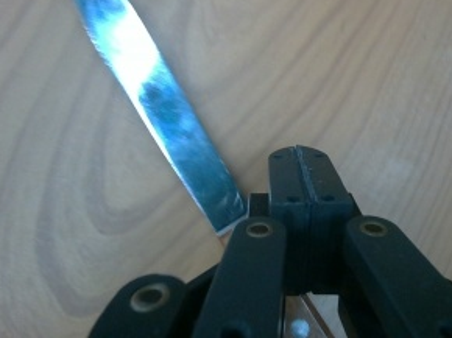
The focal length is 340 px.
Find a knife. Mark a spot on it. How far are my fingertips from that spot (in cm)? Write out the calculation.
Where the fingertips would meet: at (299, 170), depth ≈ 11.2 cm
Knife: at (120, 38), depth ≈ 10.9 cm
Ahead = object depth - fingertip depth = 10.9 - 11.2 = -0.3 cm
Right of the fingertips ≈ -5.8 cm
Down from the fingertips ≈ -4.3 cm
Total distance = √(ahead² + right² + down²) = √((-0.3)² + (-5.8)² + (-4.3)²) = 7.2 cm
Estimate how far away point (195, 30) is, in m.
0.11
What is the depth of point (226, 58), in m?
0.11
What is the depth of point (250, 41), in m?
0.12
